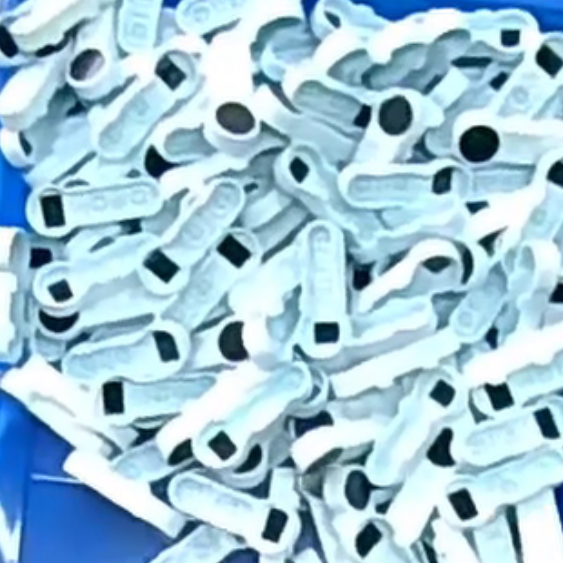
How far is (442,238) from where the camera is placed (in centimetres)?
47.6

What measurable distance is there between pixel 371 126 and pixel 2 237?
0.146 m

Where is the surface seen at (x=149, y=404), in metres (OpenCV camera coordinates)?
(-0.049, 0.046, 0.480)

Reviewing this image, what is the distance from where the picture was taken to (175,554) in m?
0.479

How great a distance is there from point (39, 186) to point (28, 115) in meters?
0.027

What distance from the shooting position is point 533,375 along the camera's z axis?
47.8 centimetres

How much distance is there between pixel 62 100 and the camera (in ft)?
1.652

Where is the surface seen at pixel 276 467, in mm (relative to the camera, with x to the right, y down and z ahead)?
(-2, 70, 480)

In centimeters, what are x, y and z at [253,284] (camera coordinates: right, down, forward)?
(-1.1, 0.1, 48.6)

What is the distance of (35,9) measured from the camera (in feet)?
1.628

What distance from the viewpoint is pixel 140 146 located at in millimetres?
487

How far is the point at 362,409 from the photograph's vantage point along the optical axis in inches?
19.22

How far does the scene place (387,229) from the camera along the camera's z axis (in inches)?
19.34

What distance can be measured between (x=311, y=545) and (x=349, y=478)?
29 mm

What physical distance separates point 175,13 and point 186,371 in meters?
0.140

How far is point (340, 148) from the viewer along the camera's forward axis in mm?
496

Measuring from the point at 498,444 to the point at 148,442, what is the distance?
13.1cm

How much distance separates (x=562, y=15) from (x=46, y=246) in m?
0.218
